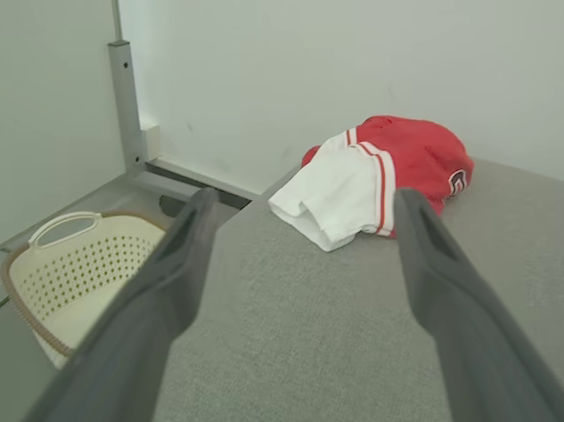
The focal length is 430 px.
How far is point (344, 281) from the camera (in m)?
0.358
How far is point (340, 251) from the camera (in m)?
0.389
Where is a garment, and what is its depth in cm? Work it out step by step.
Pixel: (394, 153)
Edges: (290, 224), (457, 138)
Size in pixels = √((457 - 290)² + (224 - 138)²) = 188 px
Real size ≈ 18.7 cm
Distance = focal length × real size / size in pixels = 430 × 18.7 / 188 = 42.8 cm
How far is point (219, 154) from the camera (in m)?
1.012
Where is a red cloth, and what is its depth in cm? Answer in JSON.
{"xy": [434, 165], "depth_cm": 41.9}
